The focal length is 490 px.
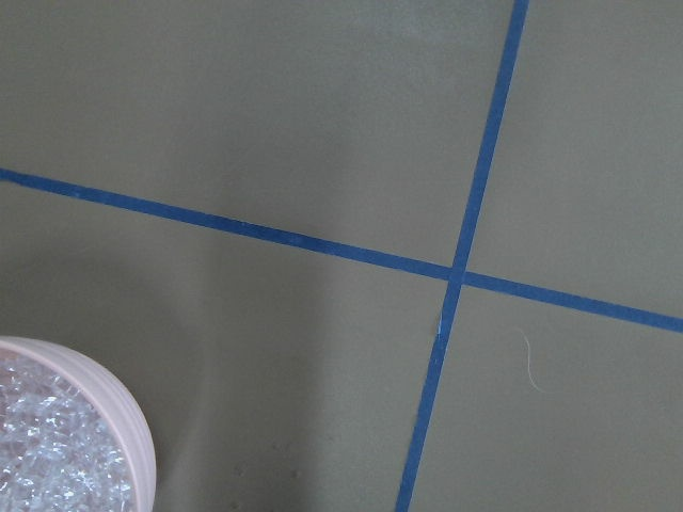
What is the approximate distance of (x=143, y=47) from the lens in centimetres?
36.7

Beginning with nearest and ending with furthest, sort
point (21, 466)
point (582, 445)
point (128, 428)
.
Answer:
1. point (128, 428)
2. point (21, 466)
3. point (582, 445)

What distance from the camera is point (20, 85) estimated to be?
1.219ft

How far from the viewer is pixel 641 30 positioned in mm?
351

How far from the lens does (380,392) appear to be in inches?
14.50

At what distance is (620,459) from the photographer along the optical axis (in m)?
0.363

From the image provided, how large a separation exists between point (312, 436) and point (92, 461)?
0.151m

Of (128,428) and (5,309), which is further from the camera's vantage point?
(5,309)

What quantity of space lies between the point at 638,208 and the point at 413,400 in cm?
21.5

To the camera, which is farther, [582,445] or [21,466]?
[582,445]

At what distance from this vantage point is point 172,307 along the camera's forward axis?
0.372 m

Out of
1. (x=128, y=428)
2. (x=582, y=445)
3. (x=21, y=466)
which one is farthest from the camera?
(x=582, y=445)

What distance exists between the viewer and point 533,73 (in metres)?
0.355

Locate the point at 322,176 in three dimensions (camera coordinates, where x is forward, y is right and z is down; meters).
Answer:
(0.364, -0.015, -0.058)

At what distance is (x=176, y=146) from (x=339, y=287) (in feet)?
0.528

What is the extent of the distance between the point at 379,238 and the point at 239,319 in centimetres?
12.1

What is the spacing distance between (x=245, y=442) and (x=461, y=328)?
0.184m

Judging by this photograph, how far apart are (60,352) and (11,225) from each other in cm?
13.9

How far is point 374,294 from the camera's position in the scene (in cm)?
36.6

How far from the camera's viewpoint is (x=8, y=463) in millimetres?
337

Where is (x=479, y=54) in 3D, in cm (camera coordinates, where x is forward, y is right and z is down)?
(35.6, 9.9, -14.4)

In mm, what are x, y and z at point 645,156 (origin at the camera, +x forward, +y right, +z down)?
(354, 217, -71)

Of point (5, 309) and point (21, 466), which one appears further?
point (5, 309)
